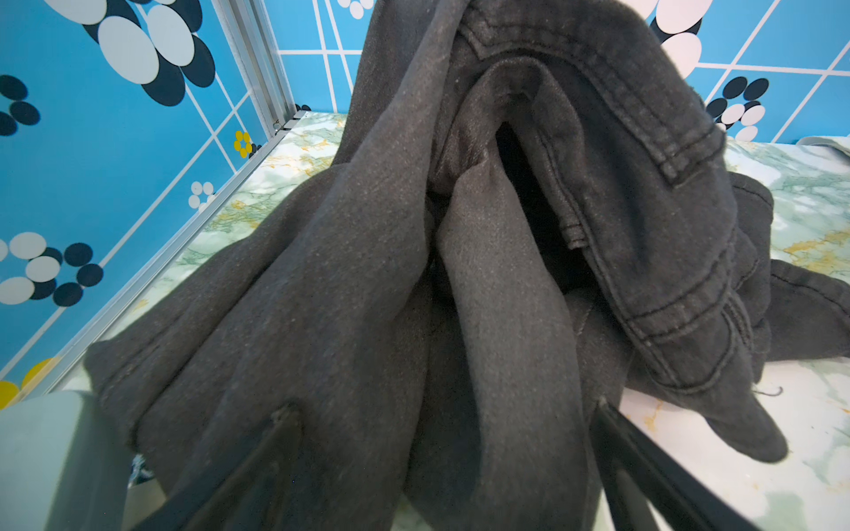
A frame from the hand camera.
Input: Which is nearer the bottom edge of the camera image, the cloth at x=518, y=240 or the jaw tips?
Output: The jaw tips.
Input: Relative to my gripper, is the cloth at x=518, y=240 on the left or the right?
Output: Right.
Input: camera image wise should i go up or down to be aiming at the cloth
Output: Up.
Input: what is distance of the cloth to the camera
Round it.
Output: 12 cm.
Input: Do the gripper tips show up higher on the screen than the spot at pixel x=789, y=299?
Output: No.
